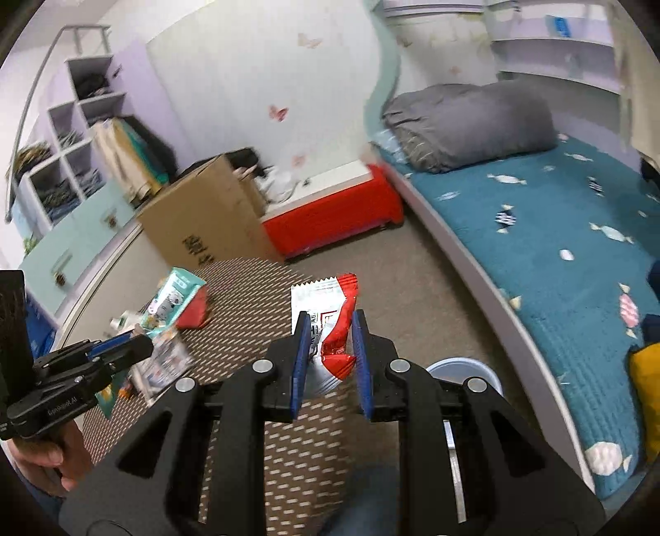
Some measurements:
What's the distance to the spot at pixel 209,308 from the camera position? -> 36.9 centimeters
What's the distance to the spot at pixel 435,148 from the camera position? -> 94.2 centimeters
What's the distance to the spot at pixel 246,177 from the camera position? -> 133.1 centimeters
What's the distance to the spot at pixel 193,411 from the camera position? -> 5.5 centimeters
